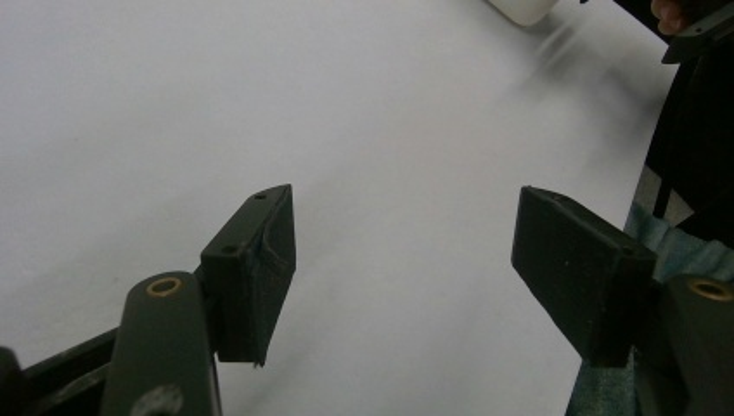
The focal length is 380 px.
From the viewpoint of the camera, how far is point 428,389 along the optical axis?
0.538 feet

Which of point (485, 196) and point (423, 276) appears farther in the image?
point (485, 196)

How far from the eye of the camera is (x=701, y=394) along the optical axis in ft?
0.17

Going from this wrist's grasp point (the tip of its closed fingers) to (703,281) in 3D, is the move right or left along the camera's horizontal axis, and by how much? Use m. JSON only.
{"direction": "right", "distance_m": 0.051}

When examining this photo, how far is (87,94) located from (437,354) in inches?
7.91

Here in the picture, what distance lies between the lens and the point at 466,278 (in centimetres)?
19.8

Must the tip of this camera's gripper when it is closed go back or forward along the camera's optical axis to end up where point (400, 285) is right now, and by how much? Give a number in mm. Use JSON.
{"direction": "forward", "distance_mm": 71}

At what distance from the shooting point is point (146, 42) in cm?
19.6

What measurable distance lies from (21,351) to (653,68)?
1.808ft

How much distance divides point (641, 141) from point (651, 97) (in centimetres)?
8.1

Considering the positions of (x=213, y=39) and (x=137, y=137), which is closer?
(x=137, y=137)

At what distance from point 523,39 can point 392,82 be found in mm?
169

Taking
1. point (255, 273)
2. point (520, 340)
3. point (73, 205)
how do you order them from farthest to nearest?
point (520, 340)
point (73, 205)
point (255, 273)

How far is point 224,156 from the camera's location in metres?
0.18

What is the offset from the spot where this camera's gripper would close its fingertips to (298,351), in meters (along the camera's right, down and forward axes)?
(-0.038, 0.056, 0.041)

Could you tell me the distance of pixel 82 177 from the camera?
0.506 feet

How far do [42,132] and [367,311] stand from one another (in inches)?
6.24

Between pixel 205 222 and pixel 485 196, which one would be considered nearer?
pixel 205 222

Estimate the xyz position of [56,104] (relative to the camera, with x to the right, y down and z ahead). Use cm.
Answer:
(-13.7, -4.6, 16.5)

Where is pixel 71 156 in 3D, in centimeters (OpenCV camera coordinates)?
(-12.4, -2.2, 15.7)

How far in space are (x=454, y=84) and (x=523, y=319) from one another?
0.17 m

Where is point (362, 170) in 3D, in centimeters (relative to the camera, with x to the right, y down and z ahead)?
(-0.3, -2.1, 20.7)

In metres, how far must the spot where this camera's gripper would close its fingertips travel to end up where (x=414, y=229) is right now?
0.09

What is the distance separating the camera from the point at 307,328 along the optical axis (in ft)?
0.52

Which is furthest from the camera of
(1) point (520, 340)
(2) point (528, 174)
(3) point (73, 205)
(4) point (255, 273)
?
(2) point (528, 174)

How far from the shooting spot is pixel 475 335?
7.26 inches

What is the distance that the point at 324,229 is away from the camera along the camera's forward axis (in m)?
0.18
